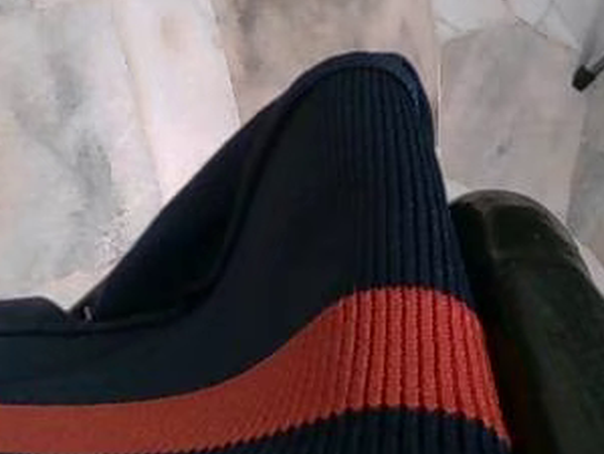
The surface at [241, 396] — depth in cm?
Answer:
Close to 6.9 cm.
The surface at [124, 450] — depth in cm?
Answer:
Close to 7.6 cm.
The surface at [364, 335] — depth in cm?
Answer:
Close to 6.4 cm.
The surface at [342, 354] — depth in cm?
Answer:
Close to 6.4 cm.
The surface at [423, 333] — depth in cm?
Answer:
Close to 6.3 cm.
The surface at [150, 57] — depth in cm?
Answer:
Close to 94.7 cm.
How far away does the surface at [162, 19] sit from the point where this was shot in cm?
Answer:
About 96.4 cm from the camera.
